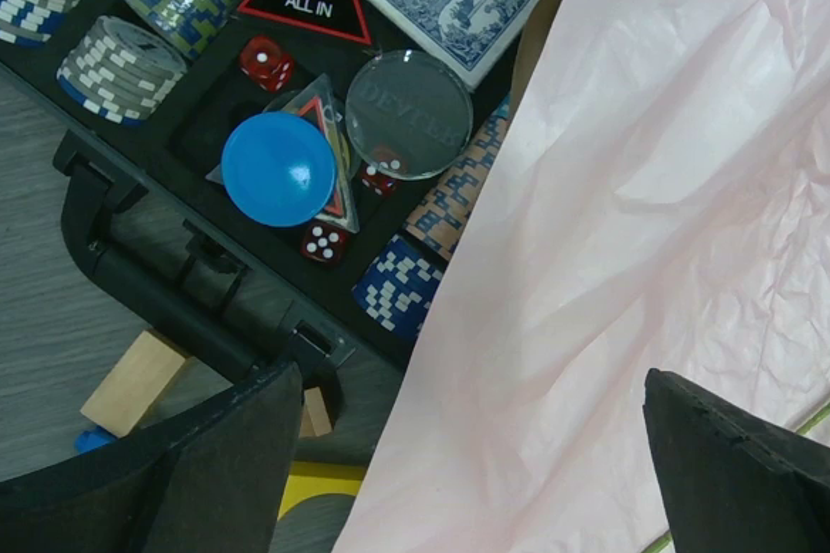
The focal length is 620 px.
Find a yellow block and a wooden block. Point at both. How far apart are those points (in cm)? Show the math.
Yellow block: at (316, 479), depth ≈ 31.5 cm
Wooden block: at (141, 377), depth ≈ 29.7 cm
Difference in the image plane ≈ 9.7 cm
Depth difference = 31.5 - 29.7 = 1.8 cm
Total distance = sqrt(difference in the image plane^2 + depth difference^2) = sqrt(9.7^2 + 1.8^2) = 9.9 cm
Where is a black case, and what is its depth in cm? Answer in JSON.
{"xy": [124, 162], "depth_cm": 26.5}
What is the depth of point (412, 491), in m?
0.237
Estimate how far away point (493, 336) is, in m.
0.234
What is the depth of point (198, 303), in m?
0.308
